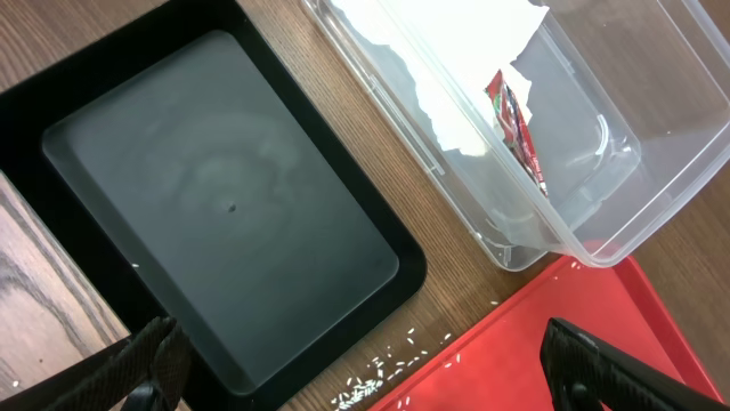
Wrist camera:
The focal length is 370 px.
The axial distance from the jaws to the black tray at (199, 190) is 19.1 centimetres.
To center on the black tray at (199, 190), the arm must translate left.
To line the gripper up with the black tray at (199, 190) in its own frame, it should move 12.9 centimetres left and 4.2 centimetres down.
